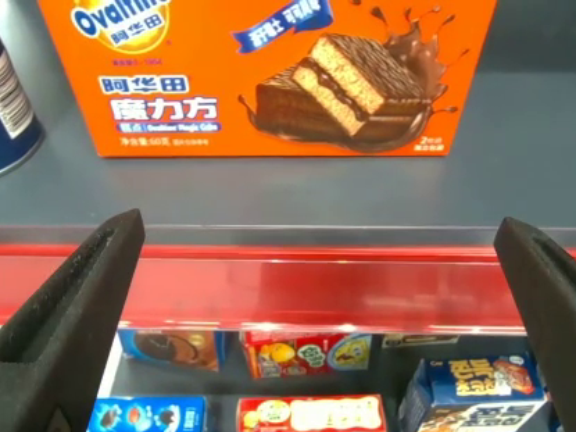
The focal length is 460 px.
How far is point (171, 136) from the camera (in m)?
0.23
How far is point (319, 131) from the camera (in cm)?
21.8
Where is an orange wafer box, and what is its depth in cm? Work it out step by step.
Location: (235, 77)
Opposite edges: (70, 78), (471, 78)
Size in pixels = 471 - 70 = 401 px
Real size ~ 18.1 cm
Depth = focal length * real size / size in pixels = 460 * 18.1 / 401 = 20.8 cm
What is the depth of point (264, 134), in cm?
22.0
